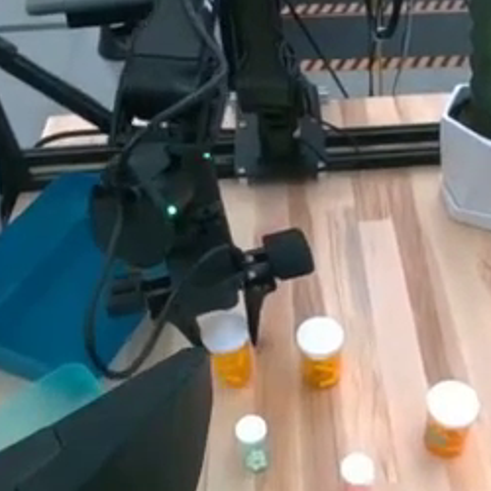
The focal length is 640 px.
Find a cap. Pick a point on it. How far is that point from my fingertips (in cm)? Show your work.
Where the fingertips would meet: at (388, 364), depth ≈ 10.9 cm
Cap: at (452, 403), depth ≈ 56.3 cm
Ahead = object depth − fingertip depth = 56.3 − 10.9 = 45.4 cm
Right of the fingertips ≈ 10.1 cm
Down from the fingertips ≈ 11.2 cm
Total distance = √(ahead² + right² + down²) = √(45.4² + 10.1² + 11.2²) = 47.8 cm
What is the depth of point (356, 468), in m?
0.527
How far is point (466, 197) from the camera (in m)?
0.799
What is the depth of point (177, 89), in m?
0.476
